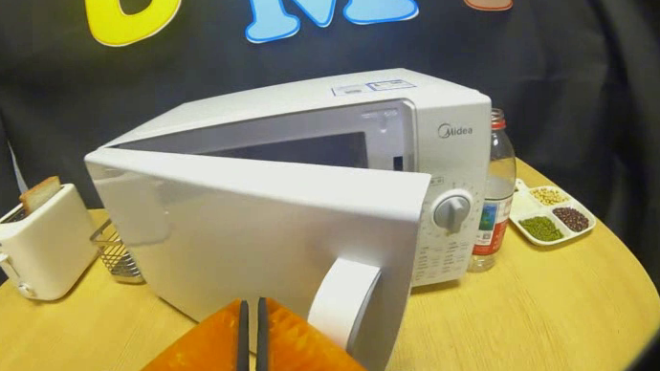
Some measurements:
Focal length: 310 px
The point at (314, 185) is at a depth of 5.4 in.
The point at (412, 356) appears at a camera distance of 10.3 in.
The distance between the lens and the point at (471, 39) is 21.0 in.
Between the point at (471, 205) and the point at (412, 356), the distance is 6.9 in.
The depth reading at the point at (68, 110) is 22.1 in.
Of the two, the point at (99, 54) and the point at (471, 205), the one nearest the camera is the point at (471, 205).
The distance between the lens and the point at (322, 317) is 4.8 in.
